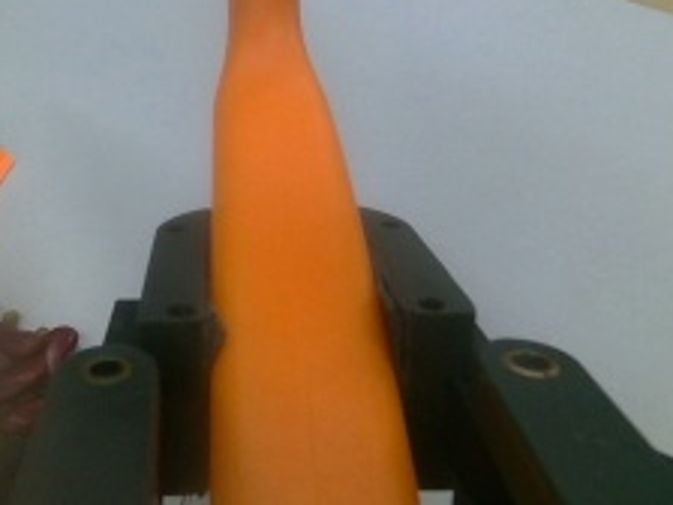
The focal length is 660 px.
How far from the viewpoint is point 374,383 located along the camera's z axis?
0.259 ft

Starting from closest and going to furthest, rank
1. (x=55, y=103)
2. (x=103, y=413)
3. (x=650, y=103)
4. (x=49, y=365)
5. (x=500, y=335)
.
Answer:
(x=103, y=413)
(x=49, y=365)
(x=500, y=335)
(x=55, y=103)
(x=650, y=103)

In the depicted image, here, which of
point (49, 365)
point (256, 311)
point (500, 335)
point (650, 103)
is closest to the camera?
point (256, 311)

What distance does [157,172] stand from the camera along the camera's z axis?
7.95 inches

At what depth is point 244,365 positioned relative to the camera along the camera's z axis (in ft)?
0.258

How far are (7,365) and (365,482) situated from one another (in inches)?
4.25

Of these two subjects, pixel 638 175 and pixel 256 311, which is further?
pixel 638 175

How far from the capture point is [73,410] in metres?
0.062

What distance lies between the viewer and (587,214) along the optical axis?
21.8 centimetres

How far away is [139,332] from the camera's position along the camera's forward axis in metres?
0.075

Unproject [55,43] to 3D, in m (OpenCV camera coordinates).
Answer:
(-0.114, -0.085, 0.248)

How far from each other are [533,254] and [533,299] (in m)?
0.018

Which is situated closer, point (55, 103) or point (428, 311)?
point (428, 311)

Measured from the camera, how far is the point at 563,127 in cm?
25.2

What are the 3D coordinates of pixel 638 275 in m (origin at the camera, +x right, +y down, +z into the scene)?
(0.083, 0.006, 0.202)

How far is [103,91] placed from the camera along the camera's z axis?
229 mm

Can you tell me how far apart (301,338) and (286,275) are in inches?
0.42

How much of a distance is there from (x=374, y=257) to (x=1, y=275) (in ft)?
0.385

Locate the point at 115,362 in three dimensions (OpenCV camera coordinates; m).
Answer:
(-0.025, 0.012, 0.070)

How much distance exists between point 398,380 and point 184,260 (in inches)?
1.31

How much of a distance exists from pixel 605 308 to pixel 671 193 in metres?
0.065

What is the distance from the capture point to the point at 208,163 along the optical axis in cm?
20.9

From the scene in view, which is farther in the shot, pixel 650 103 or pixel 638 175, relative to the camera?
pixel 650 103
